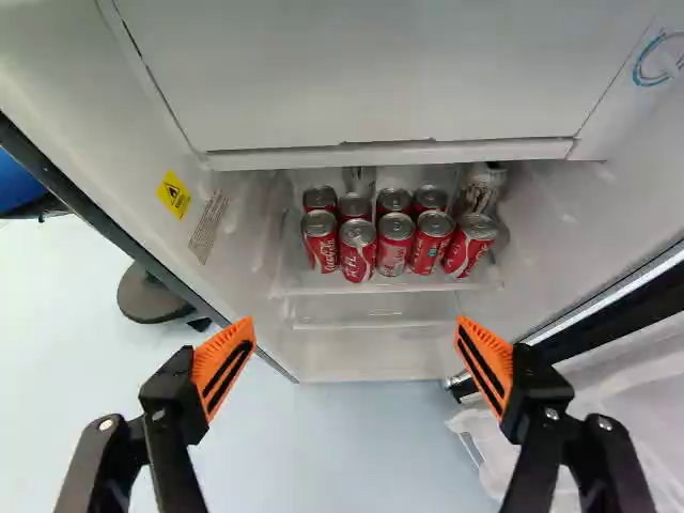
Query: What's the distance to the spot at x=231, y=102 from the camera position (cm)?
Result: 18.3 centimeters
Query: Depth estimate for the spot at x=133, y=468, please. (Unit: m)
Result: 0.104 meters
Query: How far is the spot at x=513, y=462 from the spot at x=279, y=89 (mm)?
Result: 820 millimeters
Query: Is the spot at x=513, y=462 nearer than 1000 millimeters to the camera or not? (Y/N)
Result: Y
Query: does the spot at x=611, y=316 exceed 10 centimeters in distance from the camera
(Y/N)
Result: Y
